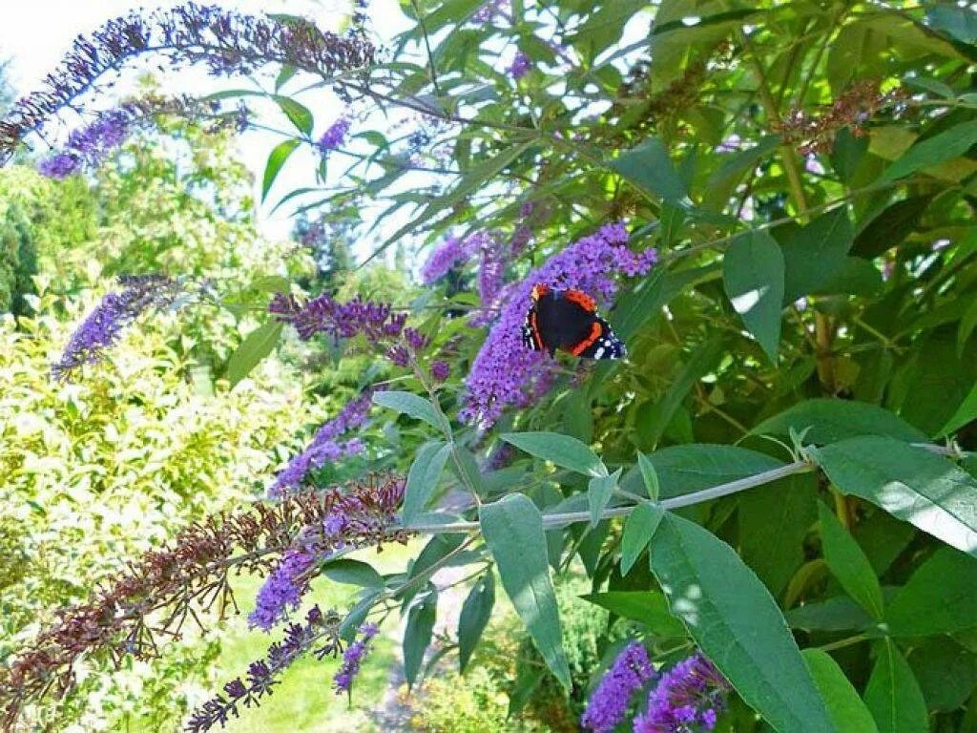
how far away is the point at (160, 574) from the camera in this shot
(Unit: cm) Answer: 57.5
please estimate depth for the red admiral butterfly @ (569, 325)
(Unit: cm) Answer: 69.4
What is the direct line distance between the point at (915, 28) and the red admiral butterfly @ (569, 325) (cm)? Answer: 28.4
distance from camera to the purple flower on lower branch @ (504, 337) (cm)? Answer: 73.3
What's the camera depth reading for the point at (135, 286) (cm)? Answer: 84.1
How far is the small purple floret @ (354, 659) away from the purple flower on lower branch @ (504, 337) (cm)? Answer: 19.4
Next, the distance between the point at (738, 259) and the point at (135, 286). (Unit: cm) Answer: 38.6
